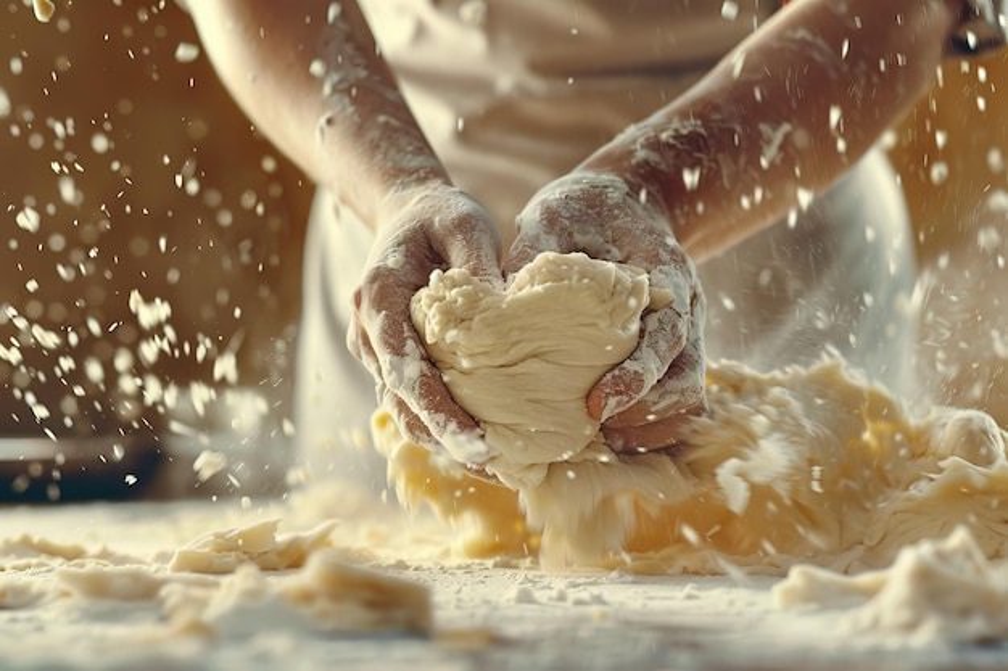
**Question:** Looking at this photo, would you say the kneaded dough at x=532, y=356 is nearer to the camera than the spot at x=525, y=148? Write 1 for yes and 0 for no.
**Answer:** 1

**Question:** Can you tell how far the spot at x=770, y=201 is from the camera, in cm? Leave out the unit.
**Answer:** 126

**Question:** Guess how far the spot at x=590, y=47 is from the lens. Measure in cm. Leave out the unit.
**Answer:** 136

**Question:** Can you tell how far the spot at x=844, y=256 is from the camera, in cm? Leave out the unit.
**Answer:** 137

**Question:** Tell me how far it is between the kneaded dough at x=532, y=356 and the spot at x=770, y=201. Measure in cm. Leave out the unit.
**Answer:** 31

